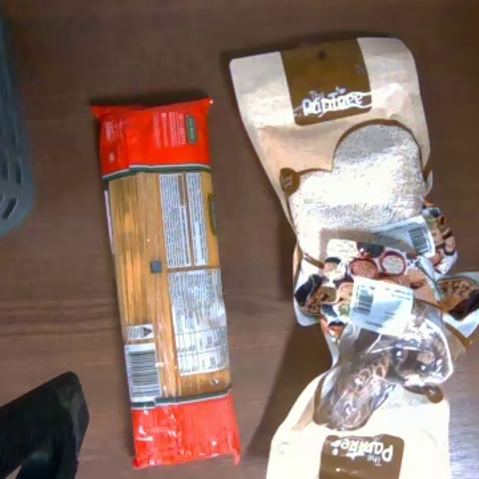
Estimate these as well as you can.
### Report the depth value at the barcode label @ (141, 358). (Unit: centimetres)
33.0 centimetres

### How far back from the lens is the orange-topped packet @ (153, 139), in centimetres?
34.0 centimetres

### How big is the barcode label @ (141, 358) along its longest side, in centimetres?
4.3 centimetres

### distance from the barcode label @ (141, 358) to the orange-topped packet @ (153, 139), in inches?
6.7 inches

